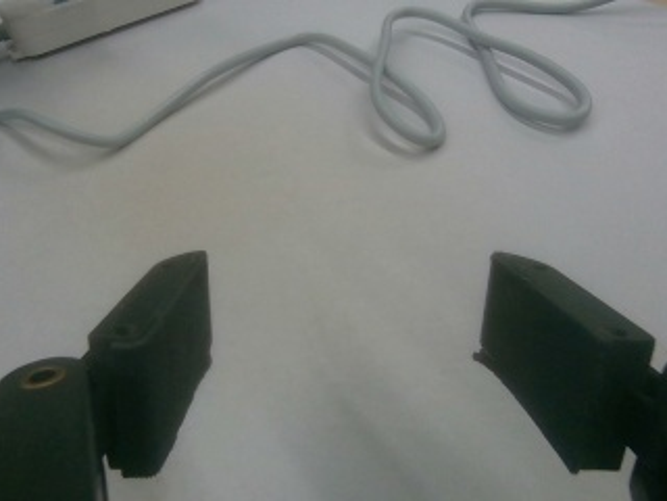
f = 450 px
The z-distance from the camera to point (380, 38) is 34 centimeters.
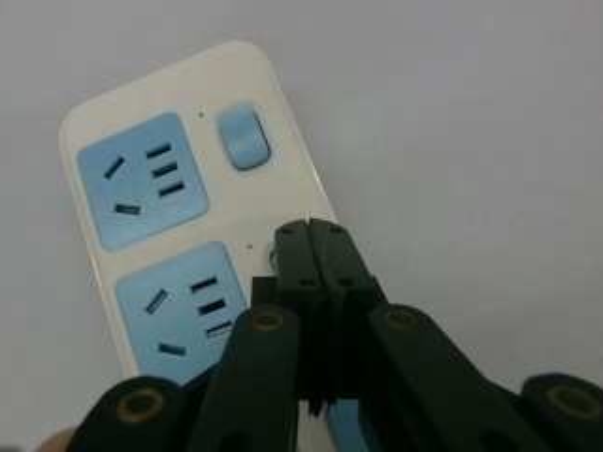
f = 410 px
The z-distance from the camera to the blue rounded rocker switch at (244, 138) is 11 centimeters.
